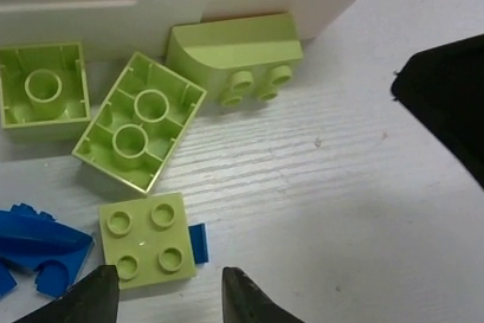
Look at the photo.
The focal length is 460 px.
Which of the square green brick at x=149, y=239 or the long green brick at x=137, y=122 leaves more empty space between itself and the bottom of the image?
the long green brick
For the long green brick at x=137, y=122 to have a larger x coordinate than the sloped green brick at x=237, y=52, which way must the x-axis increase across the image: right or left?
left
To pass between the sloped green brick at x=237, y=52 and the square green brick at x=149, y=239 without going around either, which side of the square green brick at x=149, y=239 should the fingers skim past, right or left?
right
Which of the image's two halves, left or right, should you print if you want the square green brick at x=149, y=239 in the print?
left
